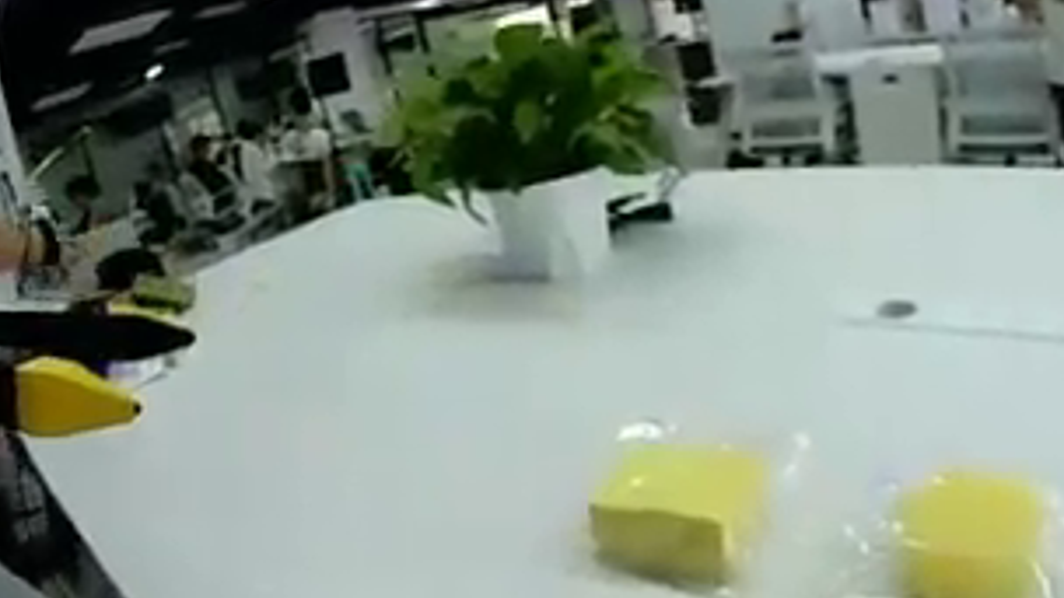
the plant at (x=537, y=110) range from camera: 0.81 meters
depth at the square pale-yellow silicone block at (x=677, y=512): 0.38 meters
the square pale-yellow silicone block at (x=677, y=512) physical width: 0.09 meters
